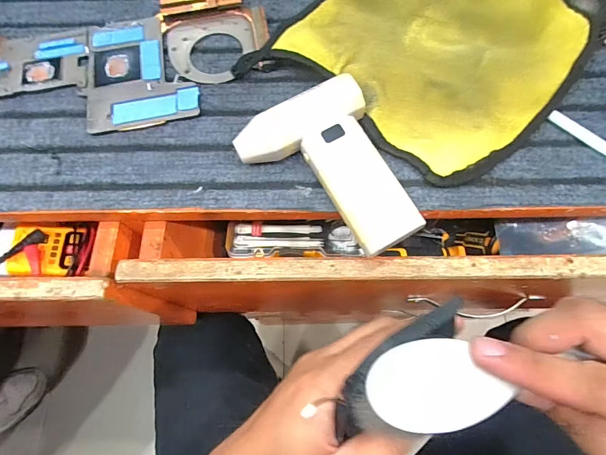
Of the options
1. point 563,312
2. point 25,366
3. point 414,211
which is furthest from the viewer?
point 25,366

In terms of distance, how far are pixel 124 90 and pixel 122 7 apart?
10.9 centimetres

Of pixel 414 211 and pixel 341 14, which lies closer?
pixel 414 211

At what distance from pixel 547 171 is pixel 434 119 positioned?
100 millimetres

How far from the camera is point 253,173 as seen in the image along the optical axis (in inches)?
11.81

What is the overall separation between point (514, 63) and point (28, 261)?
488 millimetres

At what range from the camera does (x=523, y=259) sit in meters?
0.265

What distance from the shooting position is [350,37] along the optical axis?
0.323 m

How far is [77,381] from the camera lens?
39.01 inches

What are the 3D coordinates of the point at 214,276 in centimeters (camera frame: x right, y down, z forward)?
(-6.6, 3.7, 27.9)

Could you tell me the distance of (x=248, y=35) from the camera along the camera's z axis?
13.74 inches

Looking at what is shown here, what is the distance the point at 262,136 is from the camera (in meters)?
0.279

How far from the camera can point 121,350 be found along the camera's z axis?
39.63 inches

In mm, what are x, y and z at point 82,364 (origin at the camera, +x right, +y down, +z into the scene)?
(-589, 366, 1004)

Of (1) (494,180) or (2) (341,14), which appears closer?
(1) (494,180)

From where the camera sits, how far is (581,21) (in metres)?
0.311

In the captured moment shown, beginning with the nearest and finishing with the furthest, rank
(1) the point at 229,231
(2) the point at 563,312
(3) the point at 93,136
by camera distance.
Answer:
(2) the point at 563,312, (3) the point at 93,136, (1) the point at 229,231

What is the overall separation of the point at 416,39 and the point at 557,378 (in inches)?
11.76

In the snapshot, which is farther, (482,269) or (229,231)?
(229,231)

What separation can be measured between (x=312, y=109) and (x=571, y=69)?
23.4 centimetres

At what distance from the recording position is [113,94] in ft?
1.079

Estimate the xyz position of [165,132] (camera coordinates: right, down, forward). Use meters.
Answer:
(-0.117, -0.082, 0.317)

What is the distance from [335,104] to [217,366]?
1.208 feet
